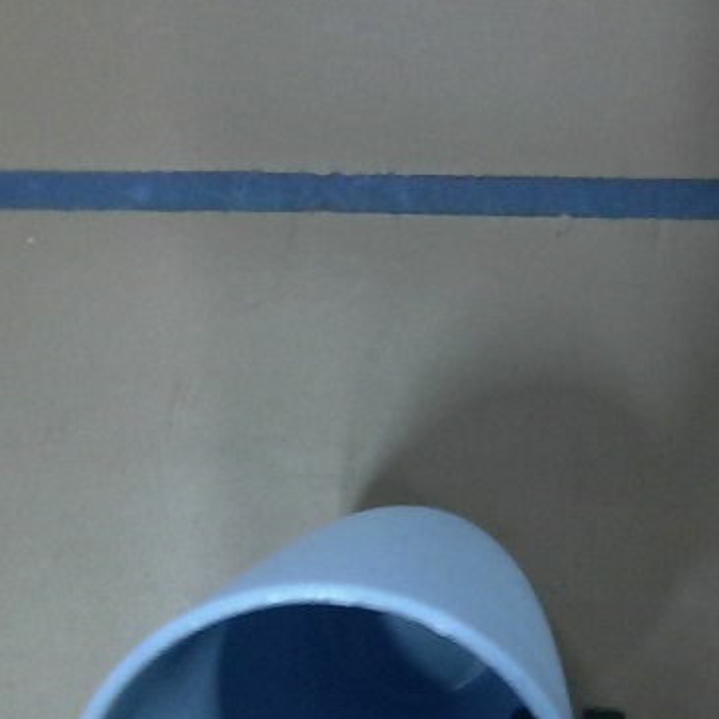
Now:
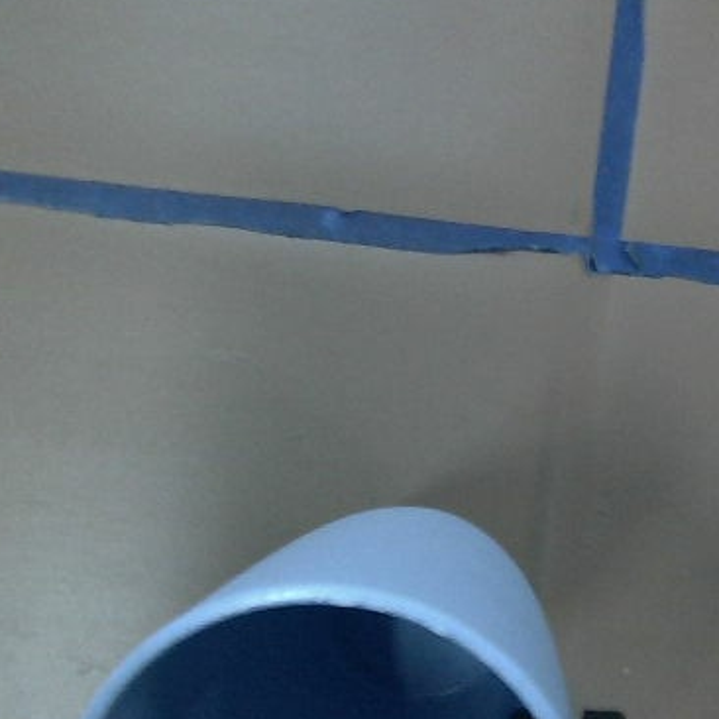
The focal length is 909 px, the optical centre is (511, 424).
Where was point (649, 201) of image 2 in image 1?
out of view
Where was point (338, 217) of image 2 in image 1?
out of view
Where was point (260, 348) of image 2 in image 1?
out of view
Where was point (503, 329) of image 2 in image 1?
out of view
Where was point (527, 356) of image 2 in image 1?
out of view
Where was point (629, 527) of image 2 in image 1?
out of view
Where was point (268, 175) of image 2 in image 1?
out of view
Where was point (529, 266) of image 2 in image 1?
out of view
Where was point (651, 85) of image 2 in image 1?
out of view
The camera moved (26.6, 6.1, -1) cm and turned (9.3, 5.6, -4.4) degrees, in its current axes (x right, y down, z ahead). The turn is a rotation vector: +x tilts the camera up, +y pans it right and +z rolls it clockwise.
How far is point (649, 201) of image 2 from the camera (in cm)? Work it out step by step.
Match in image 1: out of view, so can't triangulate
Depth ≈ 26.4 cm
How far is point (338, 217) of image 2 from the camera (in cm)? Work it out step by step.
Match in image 1: out of view, so can't triangulate
Depth ≈ 25.9 cm
